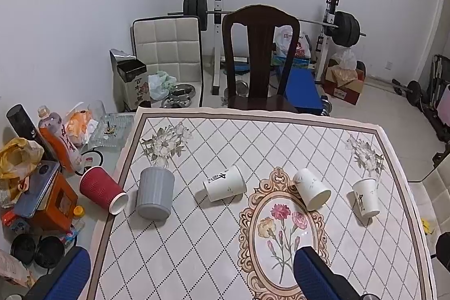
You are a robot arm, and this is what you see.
Question: Of the grey cup seen at (155,183) and the white mug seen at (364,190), how many sit further left in the photo than the white mug: one or none?
Answer: one

Question: A bar sliding in from the right side of the image would reach which one last, the white mug or the white paper cup seen at (229,183)?
Answer: the white paper cup

Question: Looking at a transparency of this image from the side where it reads correctly, is the grey cup seen at (155,183) to the right or left?
Answer: left

